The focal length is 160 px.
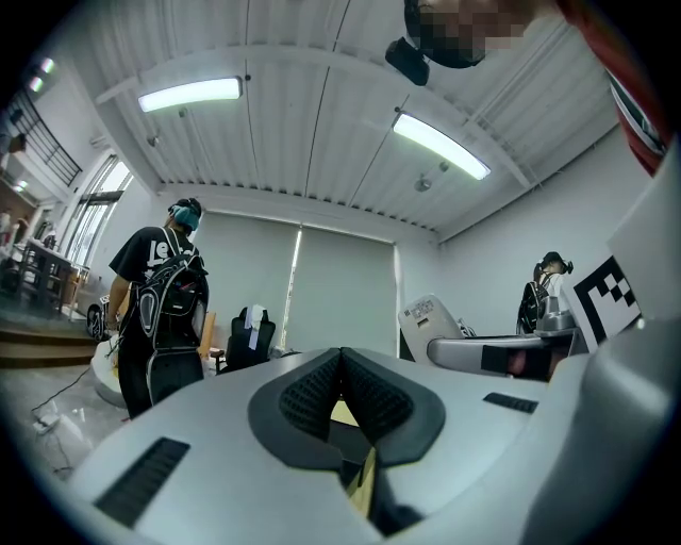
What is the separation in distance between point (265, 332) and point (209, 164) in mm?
2761

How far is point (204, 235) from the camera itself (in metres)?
2.357

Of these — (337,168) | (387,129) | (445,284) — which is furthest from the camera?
(445,284)

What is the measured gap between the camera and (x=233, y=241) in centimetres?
249.2

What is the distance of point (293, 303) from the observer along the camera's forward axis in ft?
8.242

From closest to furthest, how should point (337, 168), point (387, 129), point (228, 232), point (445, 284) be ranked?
point (387, 129), point (337, 168), point (228, 232), point (445, 284)

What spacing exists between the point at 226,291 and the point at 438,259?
14.017 feet

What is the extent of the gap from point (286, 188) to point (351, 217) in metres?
1.266

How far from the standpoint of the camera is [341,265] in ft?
9.520

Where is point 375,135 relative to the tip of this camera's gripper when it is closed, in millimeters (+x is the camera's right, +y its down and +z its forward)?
(394, -1689, 1470)

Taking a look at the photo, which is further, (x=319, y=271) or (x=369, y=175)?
(x=319, y=271)

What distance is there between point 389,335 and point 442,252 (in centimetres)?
227.3

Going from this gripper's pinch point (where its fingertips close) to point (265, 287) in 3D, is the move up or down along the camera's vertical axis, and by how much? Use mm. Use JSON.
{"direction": "down", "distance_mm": 213}

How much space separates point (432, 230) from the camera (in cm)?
337.2

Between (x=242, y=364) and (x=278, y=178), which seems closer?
(x=242, y=364)

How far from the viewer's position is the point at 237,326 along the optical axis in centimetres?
182.5

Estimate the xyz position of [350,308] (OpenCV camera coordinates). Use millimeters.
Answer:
(155, 633, 2731)

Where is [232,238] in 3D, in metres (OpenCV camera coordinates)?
(-1.921, -0.575, 2.497)

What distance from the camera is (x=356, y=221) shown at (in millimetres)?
2915

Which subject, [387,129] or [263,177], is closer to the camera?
[387,129]

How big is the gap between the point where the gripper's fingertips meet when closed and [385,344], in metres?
2.981

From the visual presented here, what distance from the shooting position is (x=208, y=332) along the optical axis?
1731mm

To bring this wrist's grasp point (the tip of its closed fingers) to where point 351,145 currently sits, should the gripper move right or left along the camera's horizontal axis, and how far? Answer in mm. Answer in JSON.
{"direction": "right", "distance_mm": 120}

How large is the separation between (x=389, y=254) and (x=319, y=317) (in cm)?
188.5

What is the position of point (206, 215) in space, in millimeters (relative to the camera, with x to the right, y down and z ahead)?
(-2566, -1070, 2458)

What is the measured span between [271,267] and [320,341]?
1.454m

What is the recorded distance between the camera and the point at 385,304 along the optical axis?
114.66 inches
